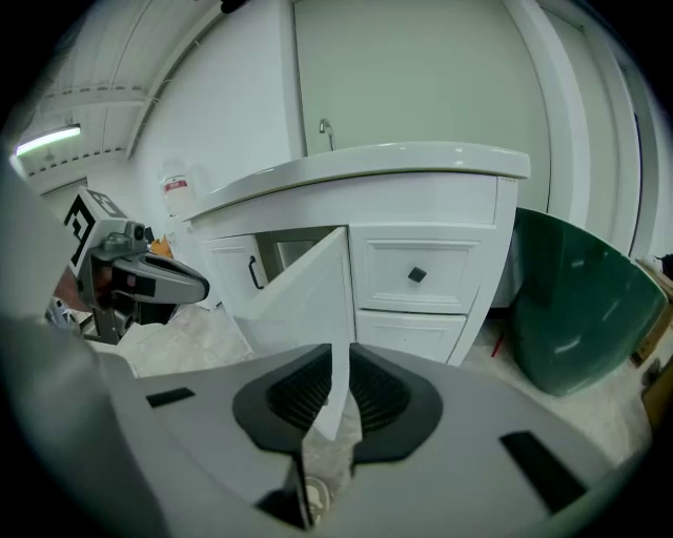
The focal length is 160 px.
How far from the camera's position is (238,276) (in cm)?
53.5

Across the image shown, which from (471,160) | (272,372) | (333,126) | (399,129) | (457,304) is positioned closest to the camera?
(272,372)

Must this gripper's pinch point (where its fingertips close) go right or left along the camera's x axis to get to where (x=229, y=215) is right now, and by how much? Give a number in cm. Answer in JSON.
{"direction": "left", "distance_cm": 31.4}

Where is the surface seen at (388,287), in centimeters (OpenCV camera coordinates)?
(11.9, 4.4, 36.3)

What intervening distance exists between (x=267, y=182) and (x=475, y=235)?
44.0 centimetres

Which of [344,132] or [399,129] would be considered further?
[344,132]

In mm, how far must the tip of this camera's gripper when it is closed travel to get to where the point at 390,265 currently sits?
265

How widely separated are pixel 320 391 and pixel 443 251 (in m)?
0.315

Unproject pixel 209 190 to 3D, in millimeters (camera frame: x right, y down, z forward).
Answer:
(-1041, -637, 1020)

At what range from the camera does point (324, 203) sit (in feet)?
1.044

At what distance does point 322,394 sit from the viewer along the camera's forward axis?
0.289 feet

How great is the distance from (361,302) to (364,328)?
9.5cm

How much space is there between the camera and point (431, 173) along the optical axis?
0.235m

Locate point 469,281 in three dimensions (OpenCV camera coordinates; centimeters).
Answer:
(29.2, 2.7, 29.4)

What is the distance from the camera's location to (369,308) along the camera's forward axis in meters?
0.424

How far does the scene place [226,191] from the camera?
0.345 m

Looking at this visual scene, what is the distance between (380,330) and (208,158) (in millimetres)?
1601

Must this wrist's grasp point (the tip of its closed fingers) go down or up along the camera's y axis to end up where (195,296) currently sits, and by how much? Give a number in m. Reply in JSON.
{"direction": "up", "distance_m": 0.022}

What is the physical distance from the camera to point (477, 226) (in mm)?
239

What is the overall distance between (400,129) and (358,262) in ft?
2.721

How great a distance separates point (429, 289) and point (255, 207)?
18.59 inches

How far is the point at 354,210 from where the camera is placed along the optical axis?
12.11 inches

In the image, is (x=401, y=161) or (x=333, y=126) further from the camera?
(x=333, y=126)

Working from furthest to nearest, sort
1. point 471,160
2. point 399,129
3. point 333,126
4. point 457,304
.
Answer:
point 333,126 → point 399,129 → point 457,304 → point 471,160

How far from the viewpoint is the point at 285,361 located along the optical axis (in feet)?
0.259

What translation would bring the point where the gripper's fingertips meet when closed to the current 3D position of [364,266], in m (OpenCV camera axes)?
(0.067, -0.058, 0.246)
